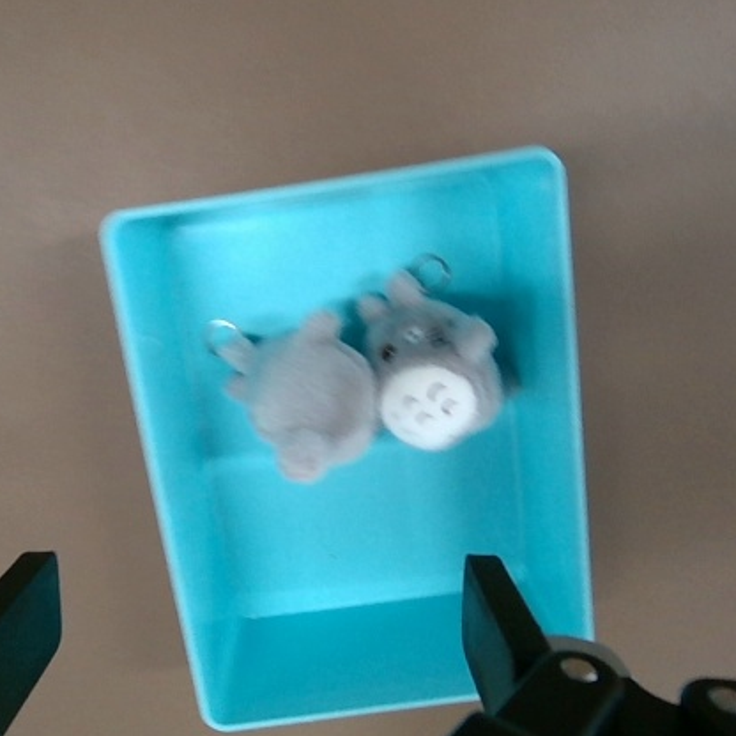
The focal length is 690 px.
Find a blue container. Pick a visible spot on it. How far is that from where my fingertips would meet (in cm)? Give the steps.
Where the fingertips would meet: at (261, 595), depth ≈ 16.4 cm
Blue container: at (406, 542), depth ≈ 50.4 cm
Forward = object depth - fingertip depth = 50.4 - 16.4 = 34.0 cm
Right of the fingertips ≈ 8.5 cm
Down from the fingertips ≈ 8.9 cm
Distance = √(forward² + right² + down²) = √(34.0² + 8.5² + 8.9²) = 36.2 cm
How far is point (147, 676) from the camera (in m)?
0.527
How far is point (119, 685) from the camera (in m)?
0.528
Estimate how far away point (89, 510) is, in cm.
49.8
